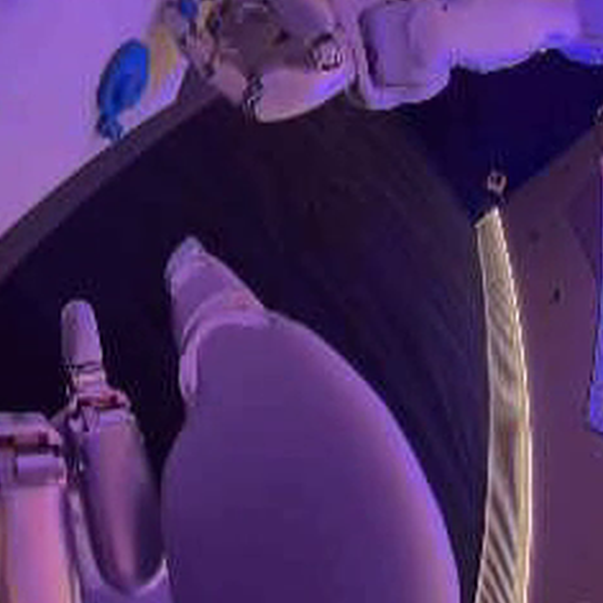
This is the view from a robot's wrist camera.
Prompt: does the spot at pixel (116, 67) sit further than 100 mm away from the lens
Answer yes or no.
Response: yes

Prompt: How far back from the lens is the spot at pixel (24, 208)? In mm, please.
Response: 221 mm

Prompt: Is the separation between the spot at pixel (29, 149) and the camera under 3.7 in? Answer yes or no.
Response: no

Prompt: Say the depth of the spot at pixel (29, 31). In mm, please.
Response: 134 mm

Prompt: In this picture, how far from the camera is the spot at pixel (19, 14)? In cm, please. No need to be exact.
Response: 12 cm

